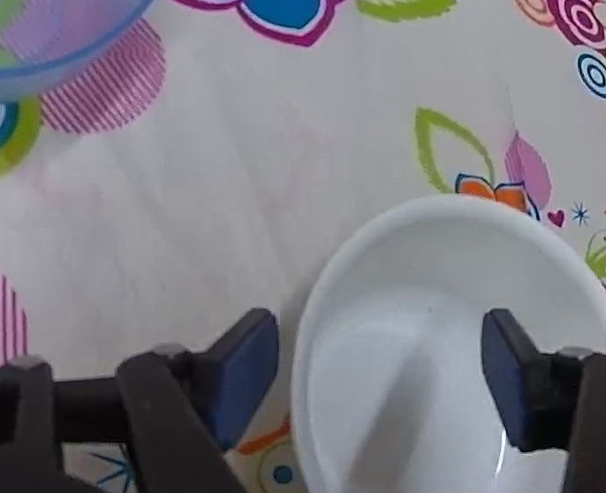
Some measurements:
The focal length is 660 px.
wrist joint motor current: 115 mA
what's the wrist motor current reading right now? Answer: the wrist joint motor current is 115 mA.
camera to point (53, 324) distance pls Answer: 16.7 cm
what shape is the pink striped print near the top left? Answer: round, like a circle
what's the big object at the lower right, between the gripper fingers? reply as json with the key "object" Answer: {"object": "bowl"}
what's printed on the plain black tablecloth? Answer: it's white with colorful prints, not plain black
